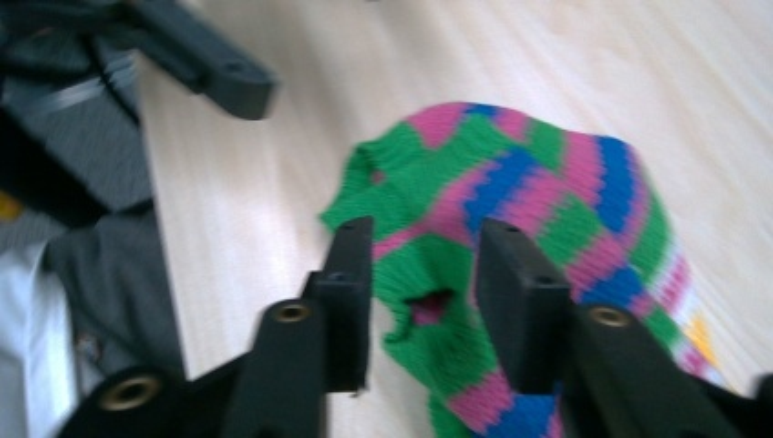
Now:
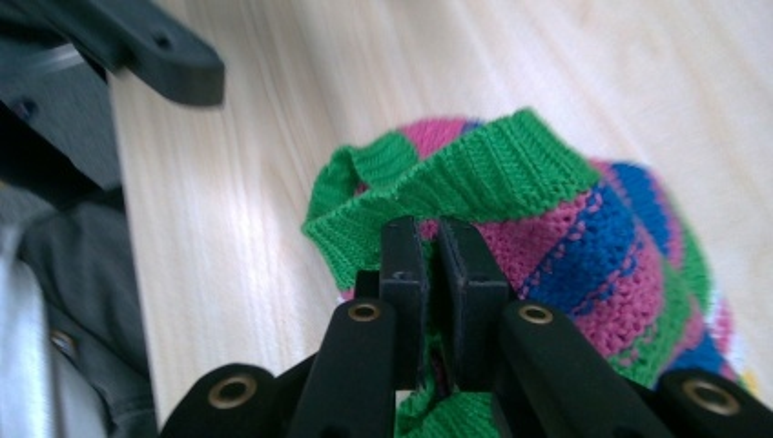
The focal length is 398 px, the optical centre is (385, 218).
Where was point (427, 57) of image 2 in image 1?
[423, 66]
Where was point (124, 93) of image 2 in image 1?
[152, 108]
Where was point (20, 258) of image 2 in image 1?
[47, 268]
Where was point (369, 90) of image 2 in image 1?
[372, 96]
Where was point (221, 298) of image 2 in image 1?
[245, 282]
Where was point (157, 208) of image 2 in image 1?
[185, 207]
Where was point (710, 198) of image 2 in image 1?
[679, 175]
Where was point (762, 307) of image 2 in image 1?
[731, 267]
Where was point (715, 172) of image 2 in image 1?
[682, 153]
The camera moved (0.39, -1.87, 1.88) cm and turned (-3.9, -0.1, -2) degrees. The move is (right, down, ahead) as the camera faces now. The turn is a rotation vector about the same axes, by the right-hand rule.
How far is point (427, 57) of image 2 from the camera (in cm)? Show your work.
Match in image 1: (423, 66)
Lens distortion: small
Corrected for the turn = (423, 66) rotated by (3.9, 0.1, 2) degrees = (431, 36)
Disparity in y = 36 - 57 = -21 px
Pixels from centre = 36 - 218 = -182 px
Depth = (focal length * move down - pixels from centre * move ahead) / disparity = (398 * (-1.87) - (-182) * 1.88) / (-21) = (-744.26 - (-342.16)) / (-21) = -402.1 / (-21) = 19.1 cm
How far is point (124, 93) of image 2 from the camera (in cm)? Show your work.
Match in image 1: (152, 108)
Lens distortion: small
Corrected for the turn = (152, 108) rotated by (3.9, 0.1, 2) degrees = (152, 70)
Disparity in x = 152 - 124 = 28 px
Pixels from centre = 152 - 385 = -233 px
Depth = (focal length * move right - pixels from centre * move ahead) / disparity = (398 * 0.39 - (-233) * 1.88) / 28 = (155.22 - (-438.04)) / 28 = 593.26 / 28 = 21.2 cm
